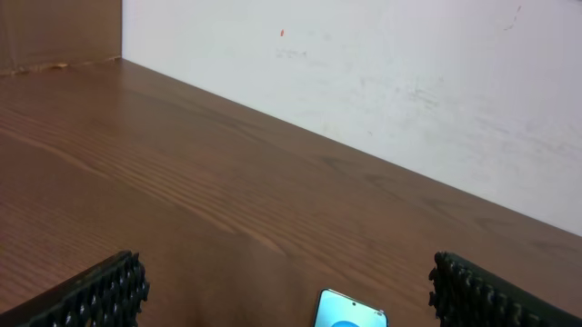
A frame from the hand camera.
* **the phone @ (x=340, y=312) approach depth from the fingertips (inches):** 4.5
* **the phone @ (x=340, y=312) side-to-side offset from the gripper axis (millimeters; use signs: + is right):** 44
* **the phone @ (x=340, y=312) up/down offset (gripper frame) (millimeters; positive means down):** 171
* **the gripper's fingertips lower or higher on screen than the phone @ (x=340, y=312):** higher
